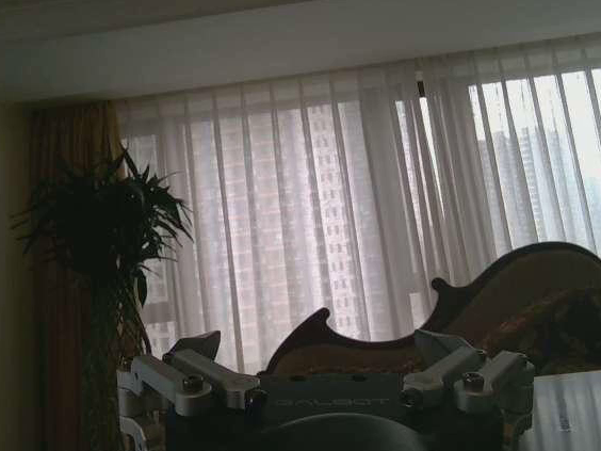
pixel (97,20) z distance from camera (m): 1.88
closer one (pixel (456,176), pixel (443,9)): pixel (443,9)
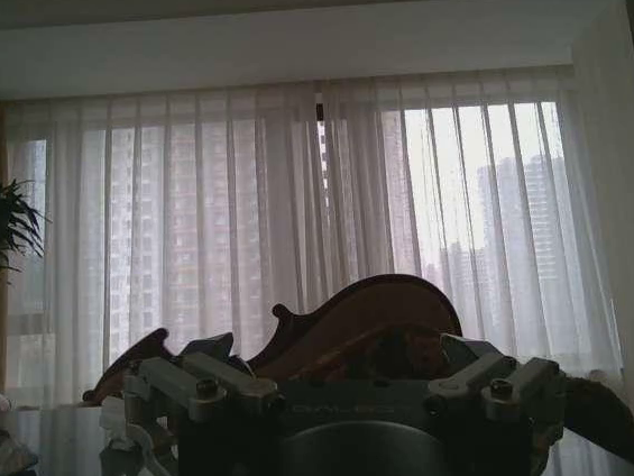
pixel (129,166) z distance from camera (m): 2.73
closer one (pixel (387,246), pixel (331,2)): pixel (331,2)
